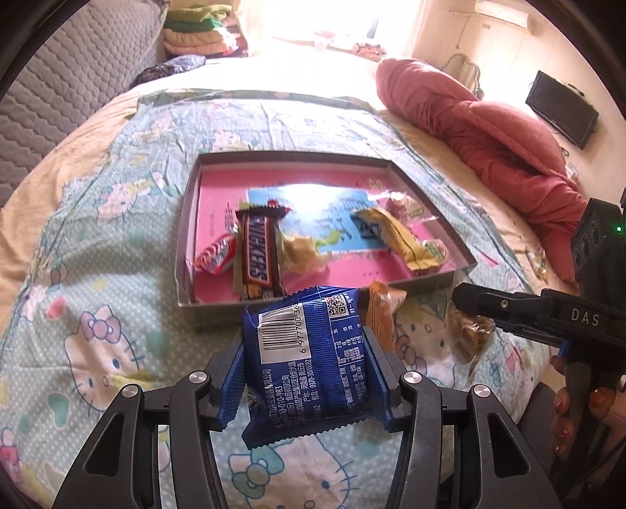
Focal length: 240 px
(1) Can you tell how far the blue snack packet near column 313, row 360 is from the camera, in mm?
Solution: Close to 96 mm.
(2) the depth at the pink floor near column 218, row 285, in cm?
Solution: Roughly 18.2 cm from the viewpoint.
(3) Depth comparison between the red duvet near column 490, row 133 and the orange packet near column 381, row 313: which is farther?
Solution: That's the red duvet.
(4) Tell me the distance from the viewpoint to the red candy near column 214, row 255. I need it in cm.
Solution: 17.8 cm.
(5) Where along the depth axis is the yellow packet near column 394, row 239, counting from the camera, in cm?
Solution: It's 22.6 cm away.
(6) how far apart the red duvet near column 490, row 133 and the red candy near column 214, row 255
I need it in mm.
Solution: That's roughly 800 mm.
